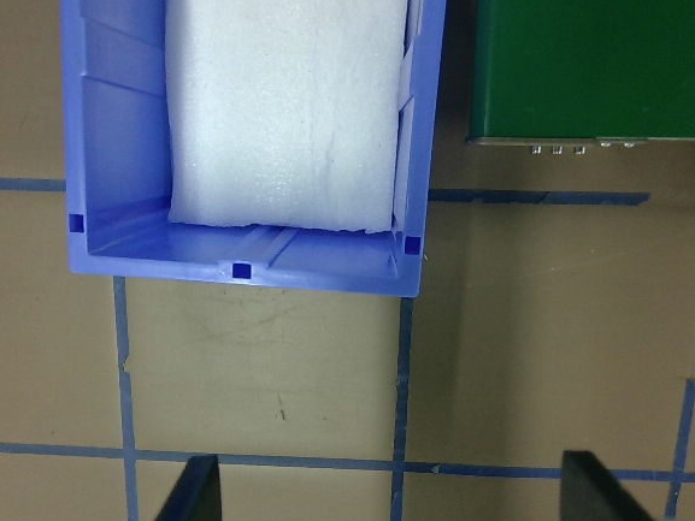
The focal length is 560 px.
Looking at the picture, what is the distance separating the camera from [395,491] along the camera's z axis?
0.52m

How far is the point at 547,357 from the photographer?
1.579ft

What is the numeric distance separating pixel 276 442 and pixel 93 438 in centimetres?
17.3

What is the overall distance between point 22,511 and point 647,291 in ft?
2.02

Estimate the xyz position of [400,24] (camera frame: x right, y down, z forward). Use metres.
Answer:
(0.036, -0.158, 0.379)

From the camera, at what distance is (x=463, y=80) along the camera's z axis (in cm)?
42.7

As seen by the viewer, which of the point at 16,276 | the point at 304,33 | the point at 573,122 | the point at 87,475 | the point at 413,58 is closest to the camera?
the point at 413,58

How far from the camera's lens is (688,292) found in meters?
0.46

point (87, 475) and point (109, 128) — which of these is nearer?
point (109, 128)

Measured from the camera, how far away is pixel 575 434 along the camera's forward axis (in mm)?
499

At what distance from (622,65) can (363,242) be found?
7.97 inches

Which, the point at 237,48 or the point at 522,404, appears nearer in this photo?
the point at 237,48

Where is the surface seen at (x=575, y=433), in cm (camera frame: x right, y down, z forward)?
(20.3, 15.4, 49.9)

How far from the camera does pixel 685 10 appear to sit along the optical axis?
0.34m

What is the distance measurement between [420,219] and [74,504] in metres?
0.47

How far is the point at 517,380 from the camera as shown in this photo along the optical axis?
0.49 metres

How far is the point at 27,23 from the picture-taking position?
0.43m

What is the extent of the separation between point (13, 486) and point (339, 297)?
376 millimetres

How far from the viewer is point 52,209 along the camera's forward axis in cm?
47.0

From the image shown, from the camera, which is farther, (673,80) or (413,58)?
(673,80)

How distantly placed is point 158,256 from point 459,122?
24.4cm

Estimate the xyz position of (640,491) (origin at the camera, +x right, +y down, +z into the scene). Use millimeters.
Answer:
(267, 211, 509)

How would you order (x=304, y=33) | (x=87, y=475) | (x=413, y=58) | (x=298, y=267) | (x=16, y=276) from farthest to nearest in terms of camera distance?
(x=87, y=475)
(x=16, y=276)
(x=304, y=33)
(x=298, y=267)
(x=413, y=58)
